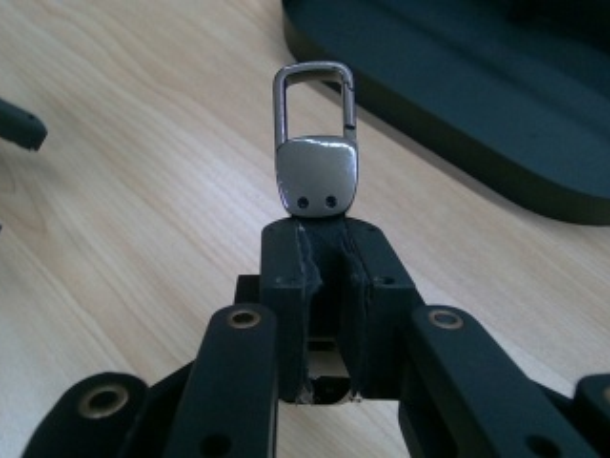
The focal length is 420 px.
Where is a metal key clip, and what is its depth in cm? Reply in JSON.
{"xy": [315, 157], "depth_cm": 11.1}
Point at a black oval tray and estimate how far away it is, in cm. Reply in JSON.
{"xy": [534, 88], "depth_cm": 27.8}
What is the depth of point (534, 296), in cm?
21.8
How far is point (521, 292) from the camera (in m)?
0.220
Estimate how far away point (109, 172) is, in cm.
26.6
